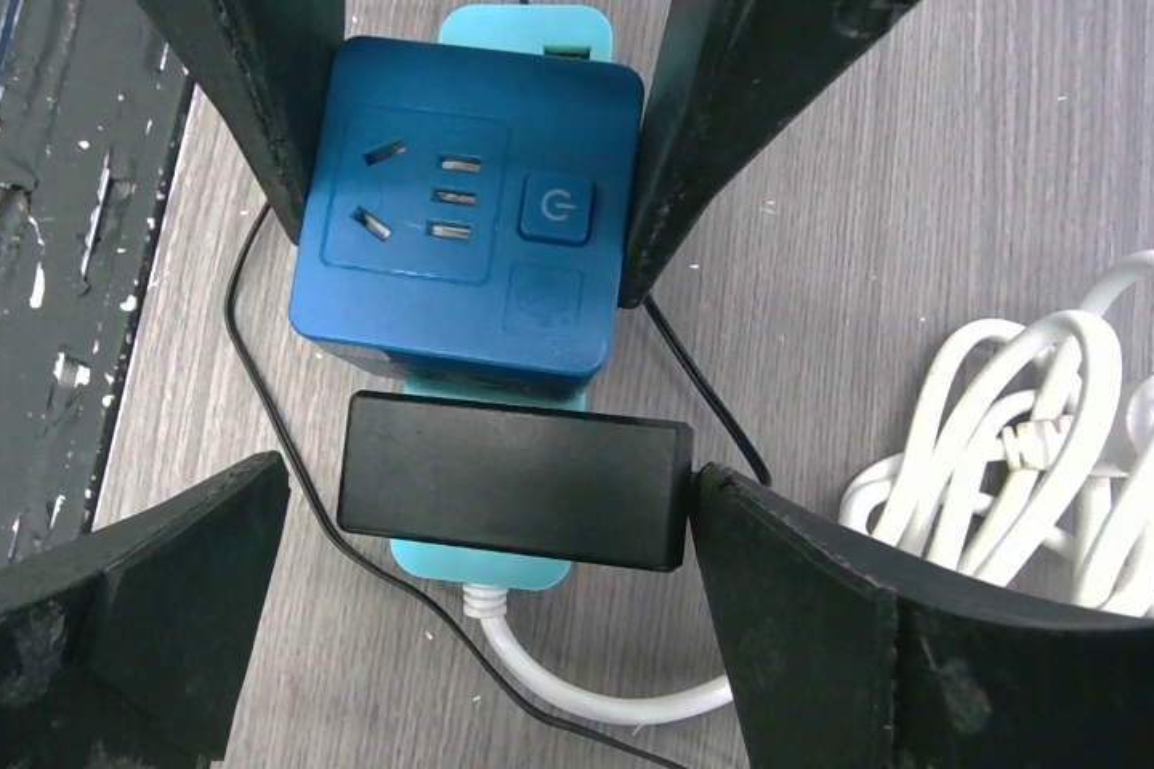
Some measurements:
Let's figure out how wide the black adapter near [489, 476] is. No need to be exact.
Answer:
The black adapter near [489, 476] is roughly 3 centimetres across.
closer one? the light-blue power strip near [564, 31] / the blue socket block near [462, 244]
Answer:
In this photo, of the light-blue power strip near [564, 31] and the blue socket block near [462, 244], the one closer to the camera is the blue socket block.
